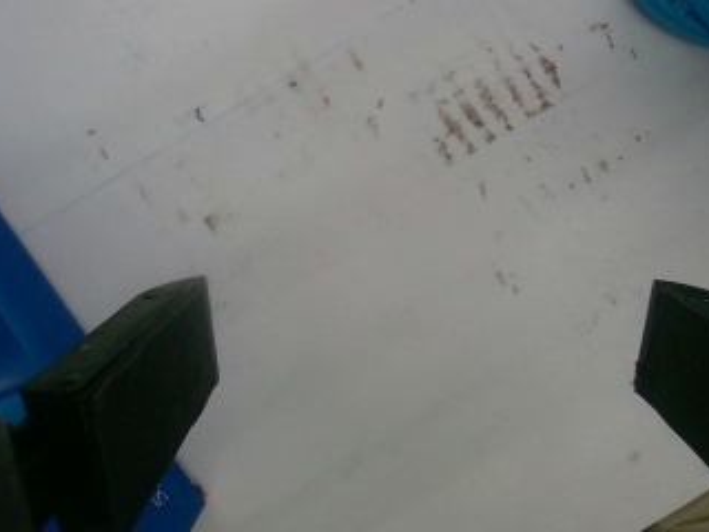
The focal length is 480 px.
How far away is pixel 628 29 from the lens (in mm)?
232

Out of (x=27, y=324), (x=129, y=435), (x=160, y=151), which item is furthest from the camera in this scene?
(x=160, y=151)

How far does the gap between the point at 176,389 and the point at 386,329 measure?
16.3cm

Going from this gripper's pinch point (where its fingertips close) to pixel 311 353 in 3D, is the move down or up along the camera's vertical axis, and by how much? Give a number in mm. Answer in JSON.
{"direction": "down", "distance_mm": 36}

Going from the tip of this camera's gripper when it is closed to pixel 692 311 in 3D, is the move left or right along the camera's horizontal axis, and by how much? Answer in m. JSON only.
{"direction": "right", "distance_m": 0.040}

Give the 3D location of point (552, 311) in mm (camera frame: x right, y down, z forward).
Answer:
(102, 23, 242)

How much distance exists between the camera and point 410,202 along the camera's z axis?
236 millimetres

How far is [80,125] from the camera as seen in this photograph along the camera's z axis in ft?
0.749

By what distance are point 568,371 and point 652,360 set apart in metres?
0.172

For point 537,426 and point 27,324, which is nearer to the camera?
point 27,324

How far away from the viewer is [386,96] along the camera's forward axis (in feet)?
0.759

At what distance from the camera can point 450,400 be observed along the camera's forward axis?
24.4 centimetres

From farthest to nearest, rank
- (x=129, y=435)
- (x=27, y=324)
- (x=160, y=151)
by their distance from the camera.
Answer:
(x=160, y=151) > (x=27, y=324) > (x=129, y=435)

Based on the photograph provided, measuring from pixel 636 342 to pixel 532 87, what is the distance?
0.142m

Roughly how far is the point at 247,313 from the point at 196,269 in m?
0.032

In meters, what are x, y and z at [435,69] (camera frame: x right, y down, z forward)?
(0.039, -0.095, 0.231)

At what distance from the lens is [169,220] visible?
233mm

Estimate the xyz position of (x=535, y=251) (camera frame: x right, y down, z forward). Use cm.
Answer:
(9.2, -0.7, 23.9)

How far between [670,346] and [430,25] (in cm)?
19.8

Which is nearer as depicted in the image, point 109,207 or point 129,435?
point 129,435

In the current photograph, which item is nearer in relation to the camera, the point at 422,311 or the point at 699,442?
the point at 699,442

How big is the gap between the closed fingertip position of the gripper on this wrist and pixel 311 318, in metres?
0.132

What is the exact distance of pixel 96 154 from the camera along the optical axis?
0.753ft

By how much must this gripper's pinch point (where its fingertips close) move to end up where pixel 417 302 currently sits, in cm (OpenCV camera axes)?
(1.7, 1.1, 12.7)

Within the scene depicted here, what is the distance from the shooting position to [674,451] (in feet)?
0.820

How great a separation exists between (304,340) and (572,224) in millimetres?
147

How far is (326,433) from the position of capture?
0.243 m
